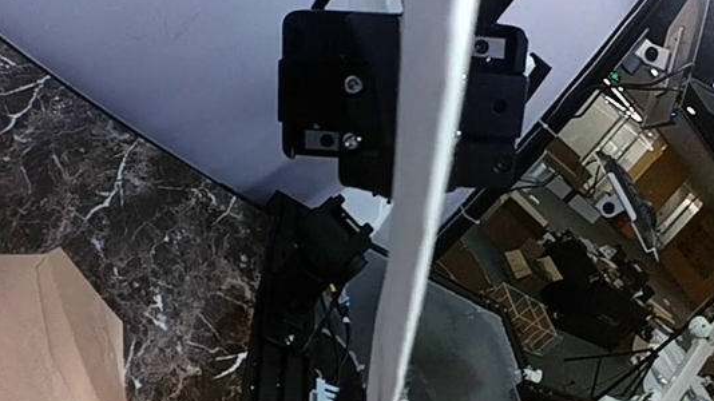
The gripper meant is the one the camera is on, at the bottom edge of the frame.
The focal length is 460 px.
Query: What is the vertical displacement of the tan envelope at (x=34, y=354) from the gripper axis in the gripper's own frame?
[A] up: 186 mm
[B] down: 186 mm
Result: B
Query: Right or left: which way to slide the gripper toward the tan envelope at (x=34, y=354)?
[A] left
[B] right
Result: A
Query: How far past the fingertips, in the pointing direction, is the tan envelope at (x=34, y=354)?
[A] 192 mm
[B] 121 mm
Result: B
